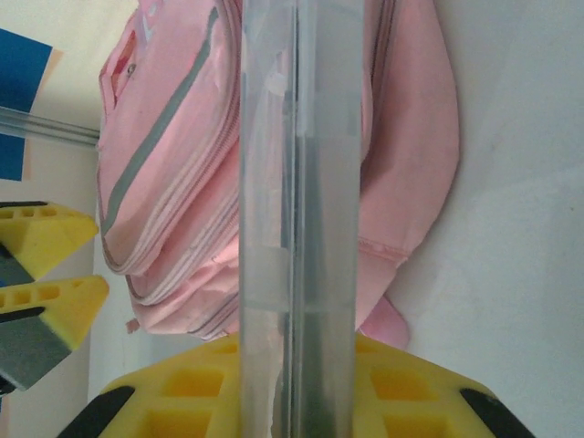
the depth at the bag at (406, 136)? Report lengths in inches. 7.4
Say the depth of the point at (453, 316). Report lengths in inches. 7.7
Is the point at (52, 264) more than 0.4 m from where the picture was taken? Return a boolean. False
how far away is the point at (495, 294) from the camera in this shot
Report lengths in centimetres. 18.1
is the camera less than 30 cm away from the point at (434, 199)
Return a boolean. True
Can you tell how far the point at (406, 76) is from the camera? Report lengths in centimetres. 19.3
